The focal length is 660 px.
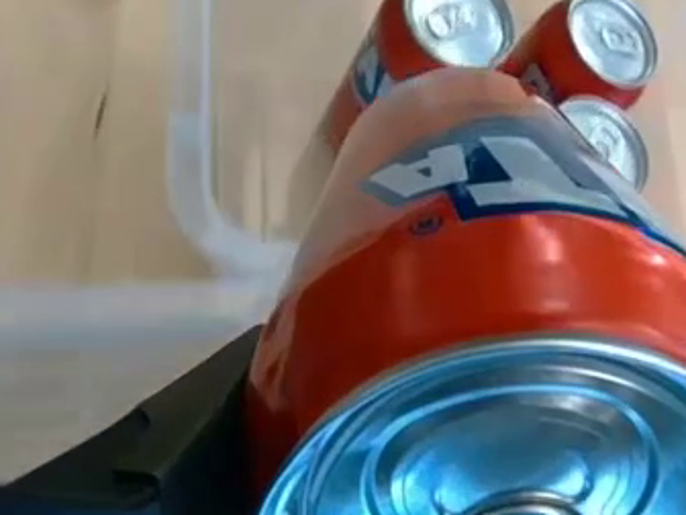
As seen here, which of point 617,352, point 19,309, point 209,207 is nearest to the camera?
point 617,352

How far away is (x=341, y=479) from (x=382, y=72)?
259 millimetres

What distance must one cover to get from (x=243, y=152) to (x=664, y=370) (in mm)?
335

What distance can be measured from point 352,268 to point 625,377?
31 millimetres

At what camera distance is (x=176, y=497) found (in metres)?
0.07

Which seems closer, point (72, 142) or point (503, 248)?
point (503, 248)

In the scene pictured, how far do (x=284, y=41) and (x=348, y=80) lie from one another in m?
0.08

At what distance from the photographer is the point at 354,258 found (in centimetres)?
7.6

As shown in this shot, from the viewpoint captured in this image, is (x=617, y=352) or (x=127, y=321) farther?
(x=127, y=321)

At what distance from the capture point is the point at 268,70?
39.7 cm

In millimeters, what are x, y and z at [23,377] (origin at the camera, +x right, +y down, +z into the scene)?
(-142, 54, 321)

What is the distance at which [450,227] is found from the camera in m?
0.07

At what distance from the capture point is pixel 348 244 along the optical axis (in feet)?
0.26

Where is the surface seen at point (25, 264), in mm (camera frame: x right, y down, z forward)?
(-147, 3, 334)

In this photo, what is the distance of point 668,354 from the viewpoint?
0.204 feet

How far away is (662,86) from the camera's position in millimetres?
484

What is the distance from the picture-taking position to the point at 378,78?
30.9cm

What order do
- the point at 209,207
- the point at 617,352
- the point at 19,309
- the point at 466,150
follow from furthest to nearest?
the point at 19,309 → the point at 209,207 → the point at 466,150 → the point at 617,352

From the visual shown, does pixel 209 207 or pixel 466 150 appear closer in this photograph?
pixel 466 150

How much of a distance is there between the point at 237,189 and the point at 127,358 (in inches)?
4.08

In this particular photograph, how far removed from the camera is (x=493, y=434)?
0.215ft

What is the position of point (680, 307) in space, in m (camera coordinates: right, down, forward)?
(0.036, 0.005, 0.067)

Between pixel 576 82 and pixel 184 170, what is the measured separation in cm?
19.5
